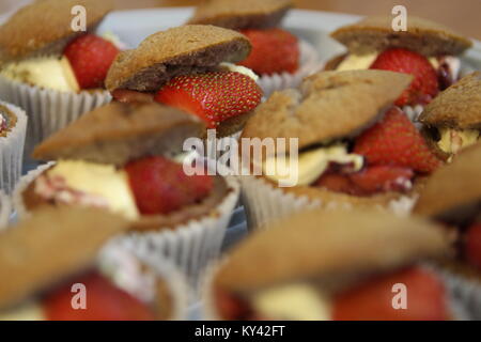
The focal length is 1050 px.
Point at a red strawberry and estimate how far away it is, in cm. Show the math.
Position in the image: (384, 296)
Edge pixels: (334, 305), (444, 293)
Size in pixels = √((444 − 334)² + (305 − 293)²) = 111 px
True size ≈ 2.9 cm
Depth = focal length × true size ÷ size in pixels = 1050 × 2.9 ÷ 111 = 27.4 cm
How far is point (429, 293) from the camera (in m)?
0.28
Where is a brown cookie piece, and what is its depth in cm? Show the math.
Position in the image: (330, 248)
Edge pixels: (219, 269), (441, 231)
Size in pixels = √((441 − 219)² + (269 − 231)²) = 225 px
True size ≈ 5.8 cm
Depth = focal length × true size ÷ size in pixels = 1050 × 5.8 ÷ 225 = 27.1 cm
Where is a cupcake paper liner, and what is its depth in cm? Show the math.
Position in the image: (171, 239)
Edge pixels: (13, 201), (220, 244)
Size in pixels = √((220 − 13)² + (244 − 201)²) = 211 px
True size ≈ 6.9 cm
Depth = focal length × true size ÷ size in pixels = 1050 × 6.9 ÷ 211 = 34.3 cm
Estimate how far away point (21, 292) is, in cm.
26.9
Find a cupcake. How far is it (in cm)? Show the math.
Position in the image: (334, 271)
Edge pixels: (207, 282), (447, 250)
Size in pixels = √((447 − 207)² + (282 − 250)²) = 242 px
True size ≈ 6.3 cm
Depth = focal length × true size ÷ size in pixels = 1050 × 6.3 ÷ 242 = 27.3 cm
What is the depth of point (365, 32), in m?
0.45
